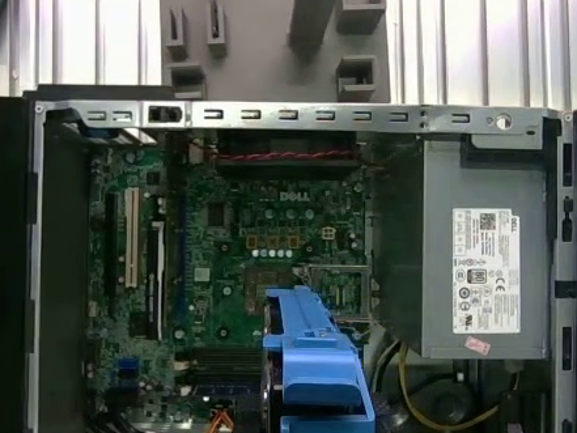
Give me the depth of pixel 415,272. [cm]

about 33.9 centimeters

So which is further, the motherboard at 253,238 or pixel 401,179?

the motherboard at 253,238

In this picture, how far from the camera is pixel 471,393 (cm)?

about 47.3 centimeters

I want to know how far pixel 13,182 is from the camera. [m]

about 0.296 meters

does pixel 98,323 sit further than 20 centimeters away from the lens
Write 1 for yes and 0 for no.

1

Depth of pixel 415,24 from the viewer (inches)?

about 19.4 inches

